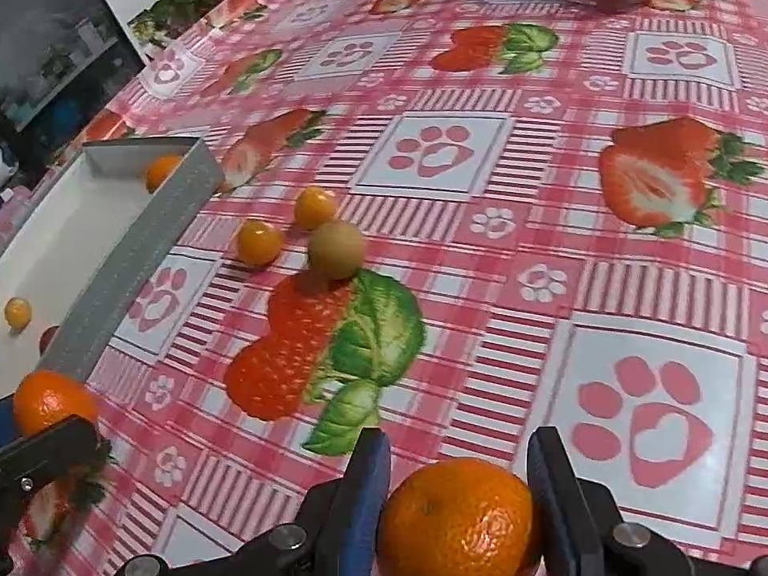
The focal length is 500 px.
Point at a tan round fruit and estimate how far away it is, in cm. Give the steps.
Pixel: (337, 247)
Opposite edges: (323, 276), (349, 223)
Span in pixels = √((349 − 323)² + (276 − 223)²) = 59 px
True span ≈ 2.5 cm
Distance from the camera = focal length × true span ÷ span in pixels = 500 × 2.5 ÷ 59 = 21.2 cm
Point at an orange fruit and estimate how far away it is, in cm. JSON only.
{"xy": [457, 548], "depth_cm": 8.4}
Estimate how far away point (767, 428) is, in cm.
14.0
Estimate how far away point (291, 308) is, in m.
0.216
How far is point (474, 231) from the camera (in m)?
0.215
